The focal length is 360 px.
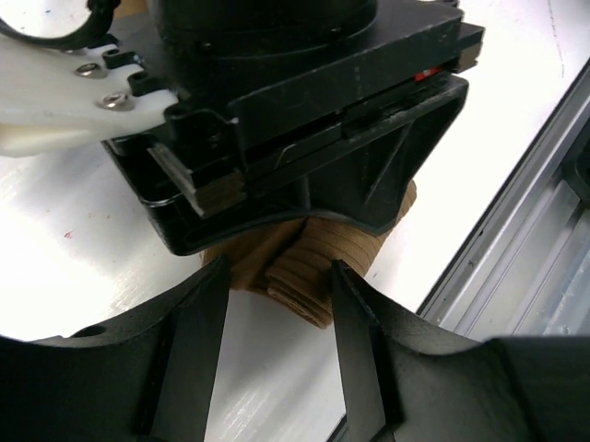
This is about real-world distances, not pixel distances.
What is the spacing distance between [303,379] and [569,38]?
0.307 m

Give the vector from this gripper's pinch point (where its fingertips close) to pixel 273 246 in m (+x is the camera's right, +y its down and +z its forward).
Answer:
(-0.003, -0.007, 0.013)

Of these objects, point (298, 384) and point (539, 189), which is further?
point (539, 189)

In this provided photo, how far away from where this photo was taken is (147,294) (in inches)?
6.33

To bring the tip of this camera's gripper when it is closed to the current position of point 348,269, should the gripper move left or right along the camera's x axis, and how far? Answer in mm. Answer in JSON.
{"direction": "right", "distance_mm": 26}

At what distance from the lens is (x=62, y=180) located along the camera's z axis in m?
0.154

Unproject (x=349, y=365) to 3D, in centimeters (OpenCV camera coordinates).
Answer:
(1.6, 4.1, 10.3)

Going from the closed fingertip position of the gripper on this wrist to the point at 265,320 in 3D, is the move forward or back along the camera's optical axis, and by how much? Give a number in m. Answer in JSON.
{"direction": "forward", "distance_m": 0.027}

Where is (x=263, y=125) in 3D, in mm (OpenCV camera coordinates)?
(-6, -19, 69)

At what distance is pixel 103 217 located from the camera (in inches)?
6.21

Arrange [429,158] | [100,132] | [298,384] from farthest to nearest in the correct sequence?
[429,158]
[298,384]
[100,132]

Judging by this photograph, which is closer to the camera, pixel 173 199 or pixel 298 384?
pixel 173 199

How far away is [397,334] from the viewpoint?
0.075 meters

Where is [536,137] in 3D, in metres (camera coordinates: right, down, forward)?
(0.169, -0.060, 0.248)

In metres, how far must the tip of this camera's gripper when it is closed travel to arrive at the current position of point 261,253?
0.014

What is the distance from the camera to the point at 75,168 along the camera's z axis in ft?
0.511

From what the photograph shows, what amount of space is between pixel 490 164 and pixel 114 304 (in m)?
0.230

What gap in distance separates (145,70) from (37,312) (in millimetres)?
125

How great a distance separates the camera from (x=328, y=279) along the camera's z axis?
0.155 m

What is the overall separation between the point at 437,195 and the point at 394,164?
9.2 centimetres

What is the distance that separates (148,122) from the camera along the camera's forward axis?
6.5 centimetres

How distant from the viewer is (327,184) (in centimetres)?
11.7

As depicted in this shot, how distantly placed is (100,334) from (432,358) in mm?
61

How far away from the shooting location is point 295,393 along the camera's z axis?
17.8cm

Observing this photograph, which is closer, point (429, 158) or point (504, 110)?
point (429, 158)

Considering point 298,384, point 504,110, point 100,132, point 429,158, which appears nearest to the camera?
point 100,132

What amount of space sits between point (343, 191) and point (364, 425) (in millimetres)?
72
